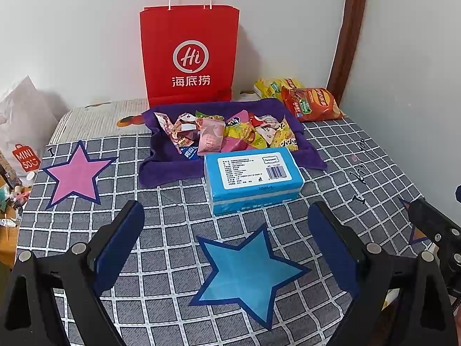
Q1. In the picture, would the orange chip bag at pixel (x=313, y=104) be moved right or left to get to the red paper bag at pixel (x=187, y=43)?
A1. Left.

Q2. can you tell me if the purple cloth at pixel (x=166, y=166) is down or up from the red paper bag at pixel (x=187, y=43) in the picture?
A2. Down.

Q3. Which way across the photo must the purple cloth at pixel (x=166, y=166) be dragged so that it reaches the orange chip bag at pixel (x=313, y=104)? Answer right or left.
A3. Right.

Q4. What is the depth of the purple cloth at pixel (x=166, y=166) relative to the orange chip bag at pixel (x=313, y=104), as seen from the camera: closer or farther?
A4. Closer.

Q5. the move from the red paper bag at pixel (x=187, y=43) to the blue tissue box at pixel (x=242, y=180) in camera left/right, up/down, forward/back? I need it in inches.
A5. Right 4.5 inches, down 11.3 inches, back 4.8 inches.

